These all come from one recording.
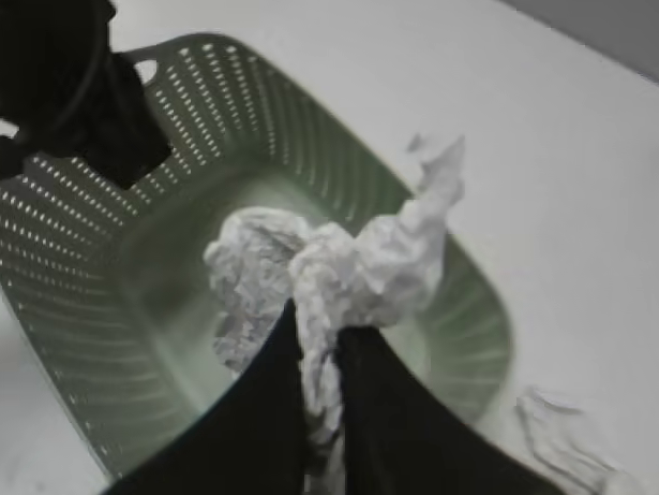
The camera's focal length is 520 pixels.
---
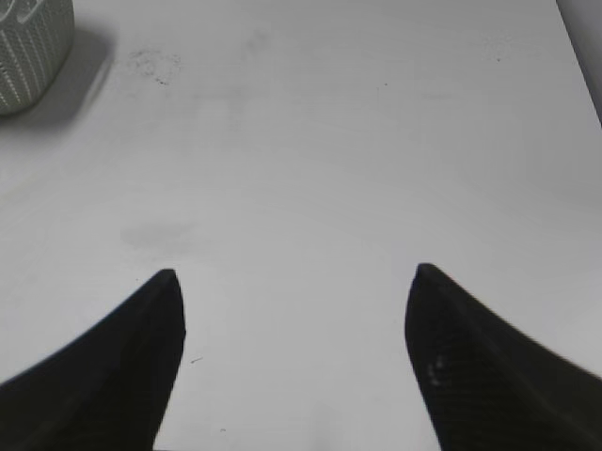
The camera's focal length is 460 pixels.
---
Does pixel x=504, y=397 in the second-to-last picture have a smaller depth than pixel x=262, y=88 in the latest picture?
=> yes
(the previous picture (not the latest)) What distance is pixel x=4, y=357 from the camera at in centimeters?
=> 33.2
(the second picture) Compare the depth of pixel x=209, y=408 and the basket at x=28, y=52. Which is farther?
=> basket at x=28, y=52
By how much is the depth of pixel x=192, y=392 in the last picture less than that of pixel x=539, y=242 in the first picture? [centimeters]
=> 4.5
